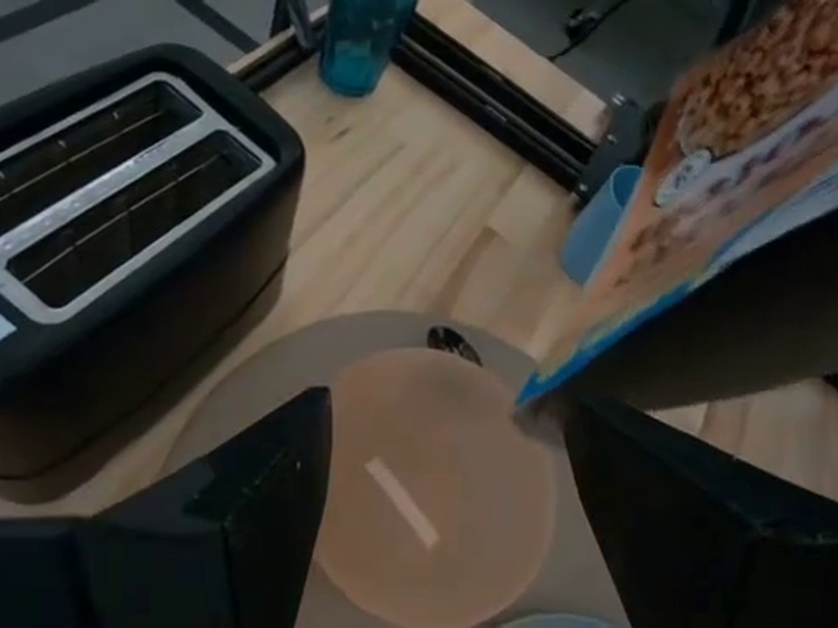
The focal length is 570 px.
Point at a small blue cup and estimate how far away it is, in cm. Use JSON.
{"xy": [597, 224], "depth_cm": 50.6}
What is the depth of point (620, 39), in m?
2.508
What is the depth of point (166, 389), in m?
0.353
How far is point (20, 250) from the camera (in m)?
0.246
